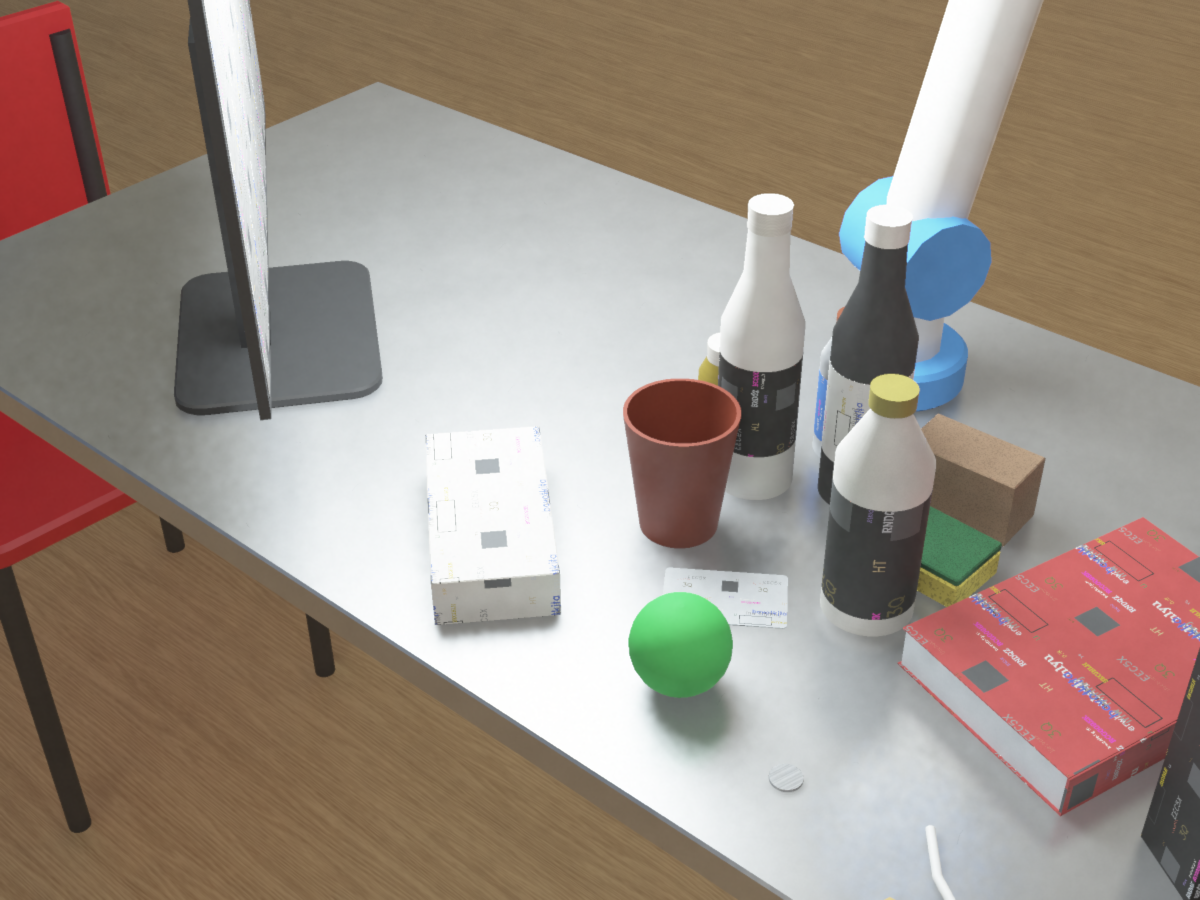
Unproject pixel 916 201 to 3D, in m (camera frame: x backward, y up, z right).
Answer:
(-1.147, 0.188, 0.239)

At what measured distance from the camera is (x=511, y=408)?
1.237 m

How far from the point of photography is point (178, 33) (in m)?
4.036

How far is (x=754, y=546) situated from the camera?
1095 mm

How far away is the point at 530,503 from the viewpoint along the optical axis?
3.529 ft

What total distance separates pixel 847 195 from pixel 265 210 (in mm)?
2174

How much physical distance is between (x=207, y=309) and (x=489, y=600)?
0.480 meters

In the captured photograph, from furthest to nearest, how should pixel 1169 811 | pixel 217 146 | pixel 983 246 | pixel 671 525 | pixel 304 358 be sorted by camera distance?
pixel 304 358 > pixel 983 246 > pixel 671 525 > pixel 217 146 > pixel 1169 811

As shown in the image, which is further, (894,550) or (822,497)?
(822,497)

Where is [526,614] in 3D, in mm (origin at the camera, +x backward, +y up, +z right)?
(-1034, -112, -50)

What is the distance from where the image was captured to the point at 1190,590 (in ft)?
3.298

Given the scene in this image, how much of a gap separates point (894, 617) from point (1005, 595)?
7.4 centimetres

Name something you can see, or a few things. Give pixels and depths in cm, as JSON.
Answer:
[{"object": "book", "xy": [1071, 662], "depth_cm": 95.2}, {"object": "box", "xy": [982, 478], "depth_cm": 107.5}]

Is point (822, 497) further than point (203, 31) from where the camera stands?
Yes

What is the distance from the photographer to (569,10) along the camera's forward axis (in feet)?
13.613

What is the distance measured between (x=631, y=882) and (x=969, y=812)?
3.263 ft

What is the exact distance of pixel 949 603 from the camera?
1036mm

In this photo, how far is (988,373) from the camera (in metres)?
1.273
